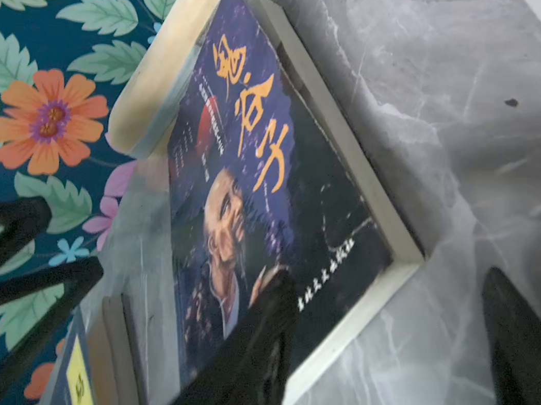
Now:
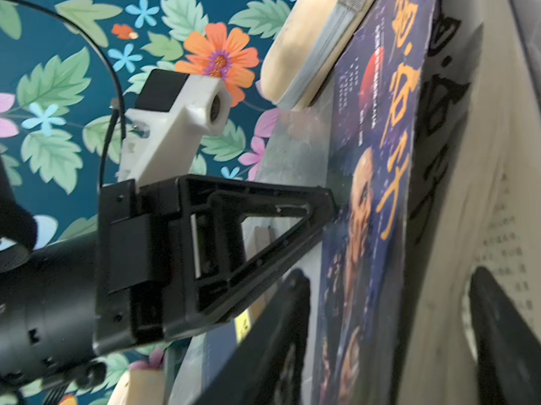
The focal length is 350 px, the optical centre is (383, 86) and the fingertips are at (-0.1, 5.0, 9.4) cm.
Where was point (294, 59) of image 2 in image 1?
[148, 105]
